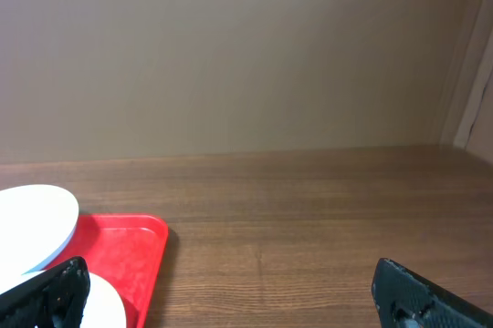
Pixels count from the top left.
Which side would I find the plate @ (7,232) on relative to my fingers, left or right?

Left

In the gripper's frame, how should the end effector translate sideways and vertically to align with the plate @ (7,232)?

Left 294 mm; down 172 mm

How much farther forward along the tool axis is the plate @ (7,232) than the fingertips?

About 237 mm

